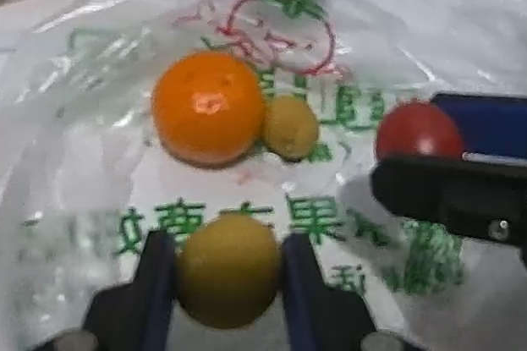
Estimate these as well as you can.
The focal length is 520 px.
Suppose the orange @ (206, 101) gets carried past the small yellow fruit @ (291, 124) to its far side. Would it go left or right across the image? Answer: right
To push the orange @ (206, 101) toward the small yellow fruit @ (291, 124), which side of the orange @ (206, 101) does my hand go on, left or right, from the camera's view? Answer: left
